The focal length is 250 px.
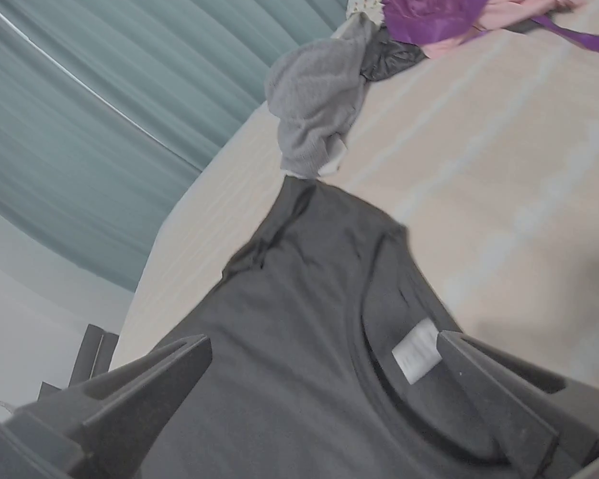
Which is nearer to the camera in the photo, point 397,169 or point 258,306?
point 397,169

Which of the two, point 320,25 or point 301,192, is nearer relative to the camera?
point 301,192

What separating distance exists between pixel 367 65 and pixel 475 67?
0.592 ft

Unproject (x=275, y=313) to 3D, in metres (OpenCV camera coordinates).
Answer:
(-0.023, 0.072, 0.236)

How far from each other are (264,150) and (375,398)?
21.09 inches

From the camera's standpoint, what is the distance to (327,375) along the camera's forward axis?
16.0 centimetres

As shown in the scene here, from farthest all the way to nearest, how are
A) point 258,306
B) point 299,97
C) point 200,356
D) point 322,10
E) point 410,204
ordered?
1. point 322,10
2. point 299,97
3. point 258,306
4. point 410,204
5. point 200,356

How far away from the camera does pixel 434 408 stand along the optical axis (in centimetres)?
10.7

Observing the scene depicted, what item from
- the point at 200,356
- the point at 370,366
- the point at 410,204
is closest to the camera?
the point at 200,356

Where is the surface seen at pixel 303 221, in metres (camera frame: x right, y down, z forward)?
(0.005, -0.019, 0.265)

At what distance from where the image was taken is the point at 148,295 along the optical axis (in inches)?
29.57

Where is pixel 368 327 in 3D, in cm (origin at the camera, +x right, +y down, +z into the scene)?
(4.6, 6.0, 16.1)

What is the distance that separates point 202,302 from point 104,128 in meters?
1.638

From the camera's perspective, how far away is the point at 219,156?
1072 mm

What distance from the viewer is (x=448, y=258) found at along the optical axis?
0.465ft

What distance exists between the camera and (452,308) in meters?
0.127

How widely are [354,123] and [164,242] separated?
94.6 centimetres

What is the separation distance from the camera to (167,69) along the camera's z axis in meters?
1.122

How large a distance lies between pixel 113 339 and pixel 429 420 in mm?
2599

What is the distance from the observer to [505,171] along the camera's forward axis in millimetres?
132

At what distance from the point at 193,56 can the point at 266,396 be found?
1.564m

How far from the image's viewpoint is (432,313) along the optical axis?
0.132 meters

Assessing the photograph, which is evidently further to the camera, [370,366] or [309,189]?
[309,189]
